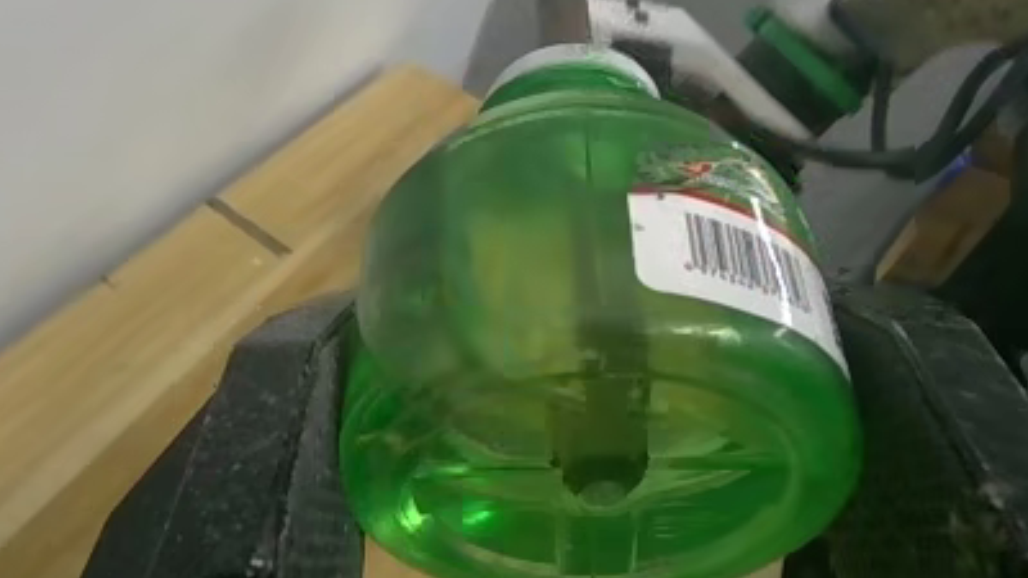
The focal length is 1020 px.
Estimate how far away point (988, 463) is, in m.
0.066
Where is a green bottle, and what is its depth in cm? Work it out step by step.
Position in the image: (597, 394)
Endpoints: (358, 324), (833, 324)
Span in pixels = 833 - 358 = 475 px
Actual span ≈ 3.8 cm
Distance = focal length × actual span / span in pixels = 1020 × 3.8 / 475 = 8.2 cm
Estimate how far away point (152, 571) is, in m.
0.063
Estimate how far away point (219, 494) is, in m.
0.067
